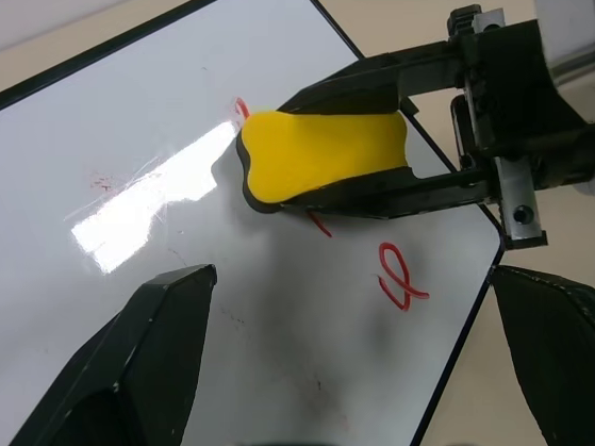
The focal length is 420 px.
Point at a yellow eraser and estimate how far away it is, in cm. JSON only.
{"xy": [320, 157], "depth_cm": 15.6}
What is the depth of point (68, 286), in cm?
13.0
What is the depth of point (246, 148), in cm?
14.8
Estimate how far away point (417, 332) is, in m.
0.194
